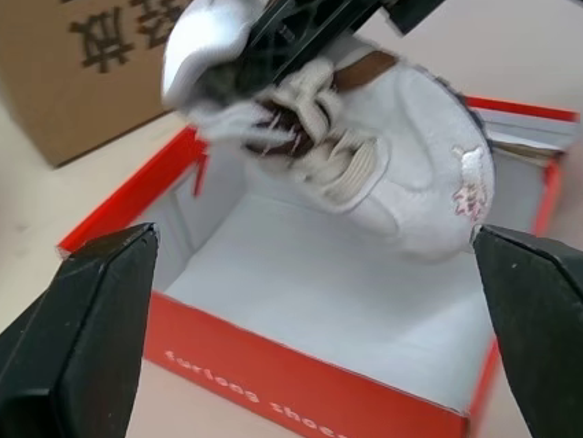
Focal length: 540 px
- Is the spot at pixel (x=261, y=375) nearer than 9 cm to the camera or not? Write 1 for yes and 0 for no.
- 0
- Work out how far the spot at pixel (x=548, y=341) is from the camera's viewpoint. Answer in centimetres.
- about 7.9 cm
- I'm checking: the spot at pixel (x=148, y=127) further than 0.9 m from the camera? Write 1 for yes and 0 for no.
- 0
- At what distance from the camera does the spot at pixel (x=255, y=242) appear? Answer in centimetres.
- about 34.2 cm
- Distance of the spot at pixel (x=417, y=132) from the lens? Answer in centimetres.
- about 20.5 cm
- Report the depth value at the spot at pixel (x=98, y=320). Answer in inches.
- about 2.7 in
